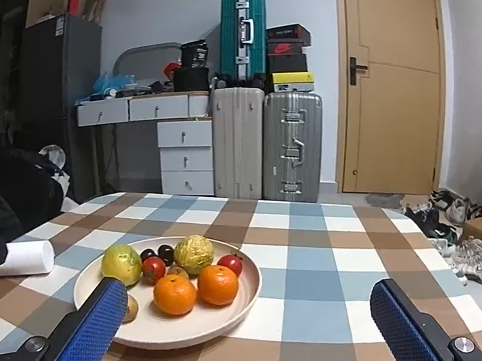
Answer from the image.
Since the tomato at [231, 261] won't move, the plate at [153, 330] must go to the right in the image to meet it.
Given the location of the wrinkled yellow fruit at [193, 253], the move that brings the tomato at [231, 261] there in camera terms is 4.1 cm to the left, 0.9 cm up and 0.1 cm back.
Sliding the plate at [153, 330] over to the tomato at [231, 261] would move it in the image in this vertical direction: up.
